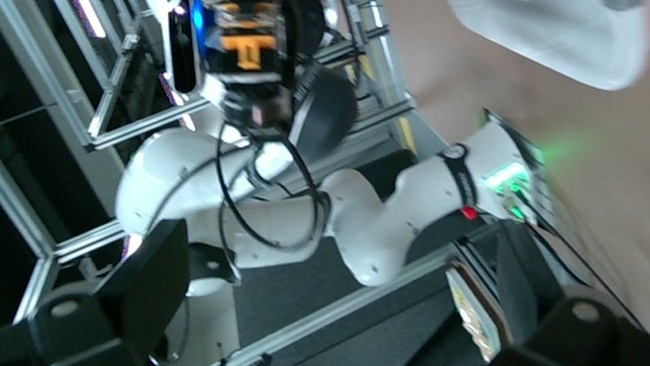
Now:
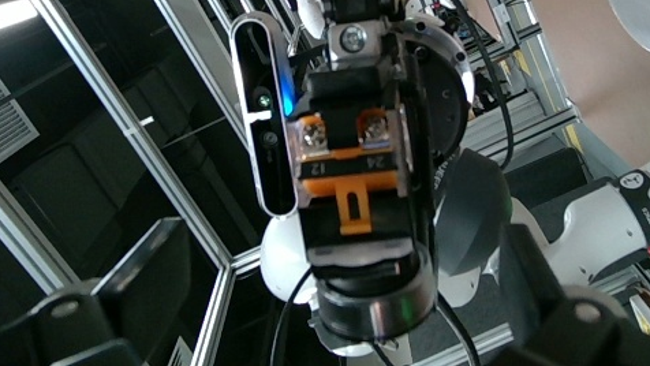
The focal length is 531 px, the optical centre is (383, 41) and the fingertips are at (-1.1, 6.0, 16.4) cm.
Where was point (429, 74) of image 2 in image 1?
[303, 1]
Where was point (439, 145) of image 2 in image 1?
[304, 49]
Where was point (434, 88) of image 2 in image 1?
[306, 11]
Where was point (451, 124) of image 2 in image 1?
[314, 35]
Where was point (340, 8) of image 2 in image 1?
out of view
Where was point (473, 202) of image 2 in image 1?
[328, 107]
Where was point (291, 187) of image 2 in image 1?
[194, 73]
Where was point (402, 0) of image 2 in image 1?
out of view
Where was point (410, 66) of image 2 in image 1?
out of view
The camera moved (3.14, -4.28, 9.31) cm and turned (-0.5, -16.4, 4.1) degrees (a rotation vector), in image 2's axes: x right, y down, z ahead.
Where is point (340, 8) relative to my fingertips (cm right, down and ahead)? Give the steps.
In image 1: out of view, so can't triangulate
Depth ≈ 18.7 cm
Right of the camera = (x - centre x) * depth / focal length = (340 - 383) * 18.7 / 531 = -1.5 cm
Down from the camera = (y - centre y) * depth / focal length = (8 - 41) * 18.7 / 531 = -1.2 cm
Offset = (right, down, depth) - fingertips = (-1.5, -1.2, 18.7) - (-1.1, 6.0, 16.4) = (-0.4, -7.2, 2.3) cm
Between the fingers? no
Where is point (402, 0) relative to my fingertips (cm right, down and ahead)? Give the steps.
In image 1: out of view, so can't triangulate
Depth ≈ 22.1 cm
Right of the camera = (x - centre x) * depth / focal length = (402 - 383) * 22.1 / 531 = 0.8 cm
Down from the camera = (y - centre y) * depth / focal length = (0 - 41) * 22.1 / 531 = -1.7 cm
Offset = (right, down, depth) - fingertips = (0.8, -1.7, 22.1) - (-1.1, 6.0, 16.4) = (1.9, -7.7, 5.7) cm
Between the fingers? no
